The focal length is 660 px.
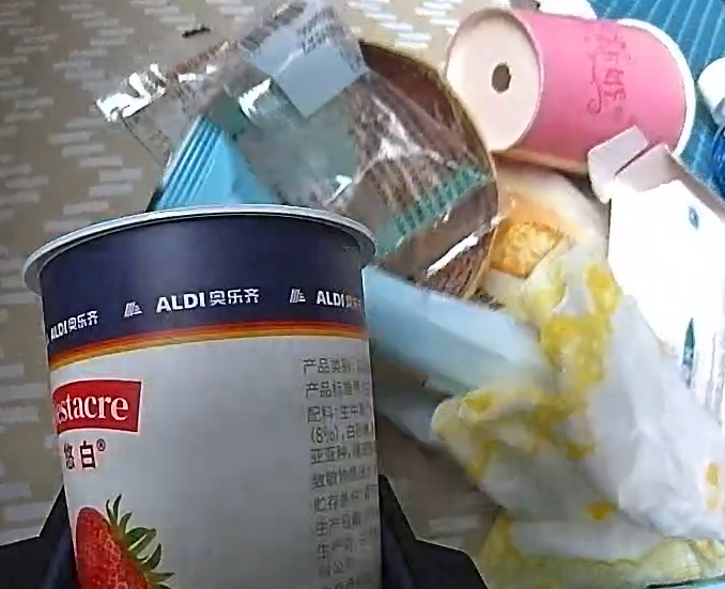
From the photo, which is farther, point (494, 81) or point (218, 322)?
point (494, 81)

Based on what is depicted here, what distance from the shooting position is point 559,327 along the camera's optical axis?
16.2 cm

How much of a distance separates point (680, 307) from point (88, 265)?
0.191 meters

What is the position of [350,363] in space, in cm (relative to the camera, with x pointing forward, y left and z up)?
(9.6, 0.2, -1.0)

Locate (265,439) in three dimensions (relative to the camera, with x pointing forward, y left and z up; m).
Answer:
(0.085, 0.013, -0.019)

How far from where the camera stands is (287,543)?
0.084m

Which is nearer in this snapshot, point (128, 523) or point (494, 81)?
point (128, 523)

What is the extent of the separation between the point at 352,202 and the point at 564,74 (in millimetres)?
92

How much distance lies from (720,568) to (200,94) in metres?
0.223

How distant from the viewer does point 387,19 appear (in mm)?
306

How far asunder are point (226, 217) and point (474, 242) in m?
0.116

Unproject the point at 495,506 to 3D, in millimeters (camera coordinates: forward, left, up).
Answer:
(202, -45, -67)

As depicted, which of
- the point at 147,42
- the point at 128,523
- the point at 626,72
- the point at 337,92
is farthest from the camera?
the point at 147,42

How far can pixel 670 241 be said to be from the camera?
212 millimetres

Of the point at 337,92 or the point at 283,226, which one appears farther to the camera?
the point at 337,92

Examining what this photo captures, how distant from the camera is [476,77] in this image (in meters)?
0.234

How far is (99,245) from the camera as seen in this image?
0.085m

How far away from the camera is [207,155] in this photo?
16.4cm

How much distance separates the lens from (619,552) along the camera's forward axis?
18.6 centimetres

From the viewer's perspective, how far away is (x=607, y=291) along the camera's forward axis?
16.5 cm

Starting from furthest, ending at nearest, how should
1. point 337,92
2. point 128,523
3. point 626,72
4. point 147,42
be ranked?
point 147,42 → point 626,72 → point 337,92 → point 128,523

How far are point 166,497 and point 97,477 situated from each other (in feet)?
0.038
